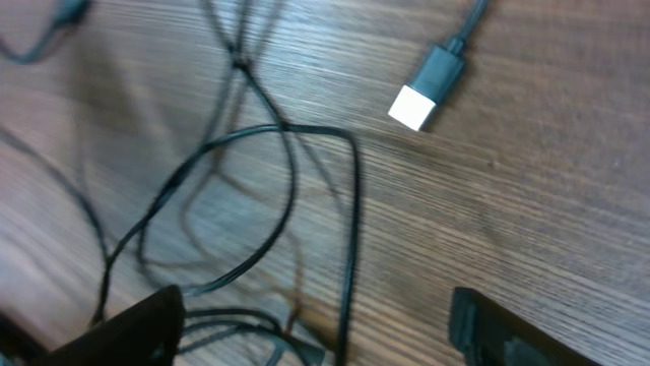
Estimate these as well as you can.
The sideways and vertical offset from the gripper's axis to the black USB plug seen at x=423, y=93 is 0.037 meters to the right and 0.051 meters up.
